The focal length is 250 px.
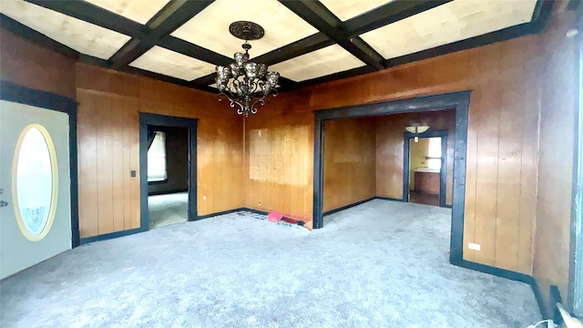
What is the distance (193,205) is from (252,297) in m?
3.26

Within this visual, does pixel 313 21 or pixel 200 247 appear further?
pixel 200 247

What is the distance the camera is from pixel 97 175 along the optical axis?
394cm

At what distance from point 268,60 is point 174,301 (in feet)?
10.1

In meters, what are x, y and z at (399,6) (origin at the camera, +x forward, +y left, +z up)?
(2.24, -0.98, 1.42)

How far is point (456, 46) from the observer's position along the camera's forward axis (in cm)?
308

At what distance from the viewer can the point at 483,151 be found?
120 inches

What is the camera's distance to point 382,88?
3.86m

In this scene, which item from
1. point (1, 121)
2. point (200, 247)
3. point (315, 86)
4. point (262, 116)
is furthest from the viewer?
point (262, 116)

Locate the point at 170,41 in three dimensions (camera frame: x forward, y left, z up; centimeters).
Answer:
(297, 145, 147)

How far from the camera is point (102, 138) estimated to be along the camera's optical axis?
398 cm

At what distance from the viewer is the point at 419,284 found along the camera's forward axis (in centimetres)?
270

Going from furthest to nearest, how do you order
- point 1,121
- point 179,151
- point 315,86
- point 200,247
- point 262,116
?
1. point 179,151
2. point 262,116
3. point 315,86
4. point 200,247
5. point 1,121

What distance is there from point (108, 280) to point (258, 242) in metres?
1.92

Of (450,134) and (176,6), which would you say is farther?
(450,134)

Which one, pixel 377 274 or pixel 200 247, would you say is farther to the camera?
pixel 200 247

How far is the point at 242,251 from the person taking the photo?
3.61m

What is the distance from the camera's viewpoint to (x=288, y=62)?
3662 millimetres

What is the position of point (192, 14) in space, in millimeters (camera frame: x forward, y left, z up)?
(2334, 929, 1409)

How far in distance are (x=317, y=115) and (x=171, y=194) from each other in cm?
692

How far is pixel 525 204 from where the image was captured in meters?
2.79

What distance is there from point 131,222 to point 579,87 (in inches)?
219

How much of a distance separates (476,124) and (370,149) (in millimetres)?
4537
